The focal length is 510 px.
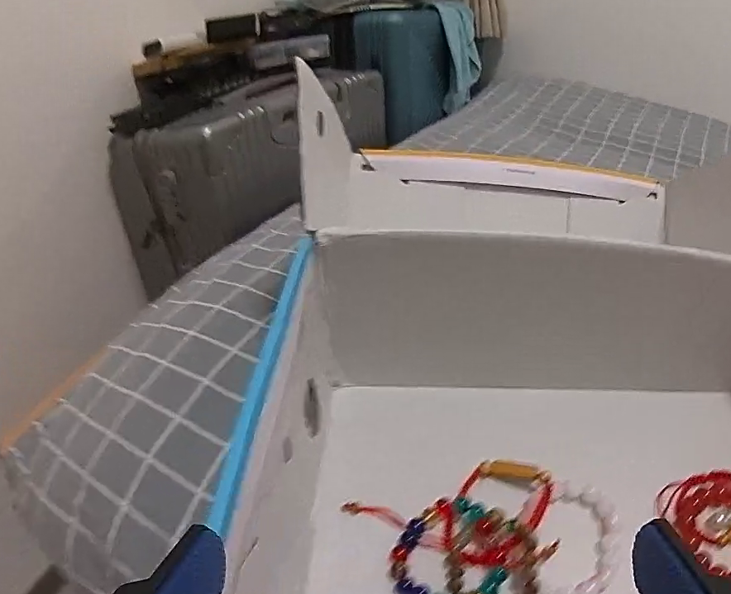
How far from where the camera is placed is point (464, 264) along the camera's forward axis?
0.294 meters

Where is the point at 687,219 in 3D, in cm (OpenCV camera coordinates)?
(32.1, -9.4, 44.2)

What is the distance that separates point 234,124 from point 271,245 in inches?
8.75

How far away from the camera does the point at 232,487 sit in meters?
0.155

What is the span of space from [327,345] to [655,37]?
1198mm

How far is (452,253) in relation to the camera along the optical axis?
29.1 centimetres

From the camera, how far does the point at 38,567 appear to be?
72.6 centimetres

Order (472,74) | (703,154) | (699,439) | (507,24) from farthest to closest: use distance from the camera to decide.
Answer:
(507,24) > (472,74) > (703,154) > (699,439)

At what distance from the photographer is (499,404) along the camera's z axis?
0.332m

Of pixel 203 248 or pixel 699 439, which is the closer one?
pixel 699 439

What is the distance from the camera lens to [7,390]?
0.666 m

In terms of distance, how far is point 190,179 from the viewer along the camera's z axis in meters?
0.654

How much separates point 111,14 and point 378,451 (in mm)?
797

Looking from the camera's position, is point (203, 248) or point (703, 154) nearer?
point (203, 248)

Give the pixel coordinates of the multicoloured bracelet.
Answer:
(456, 565)

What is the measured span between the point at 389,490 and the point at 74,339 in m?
0.716

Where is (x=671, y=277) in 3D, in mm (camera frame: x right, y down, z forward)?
(192, -19, 281)

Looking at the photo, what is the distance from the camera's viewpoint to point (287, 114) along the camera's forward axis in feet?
2.365
